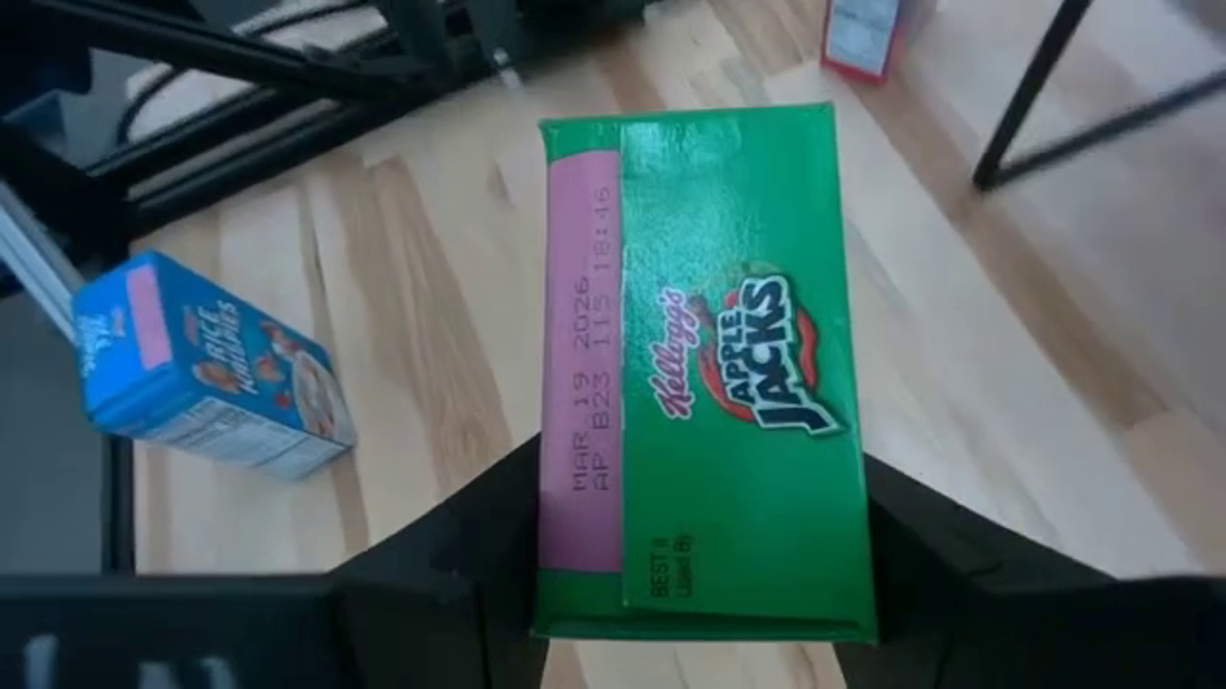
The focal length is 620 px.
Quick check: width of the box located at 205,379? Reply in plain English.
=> 7.9 cm wide.
